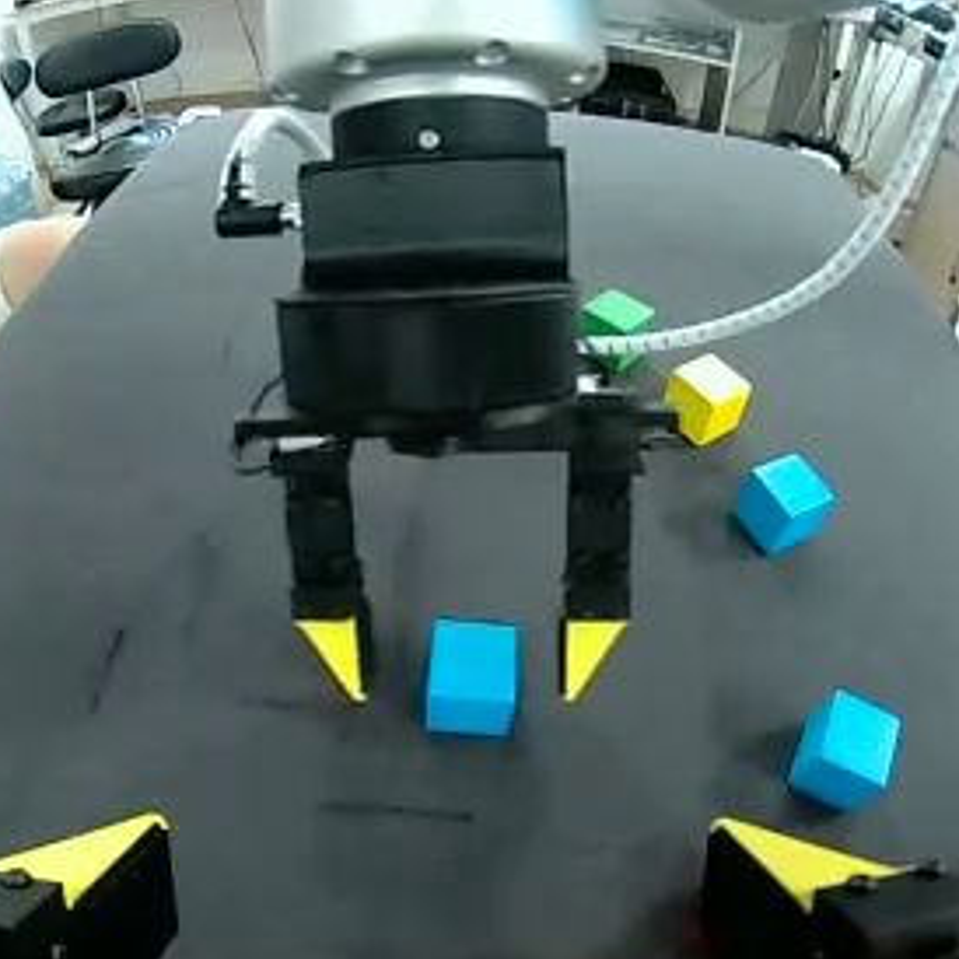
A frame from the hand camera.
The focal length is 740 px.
Am I right that the central blue cube is wider than 2 centimeters? Answer yes or no.
Yes.
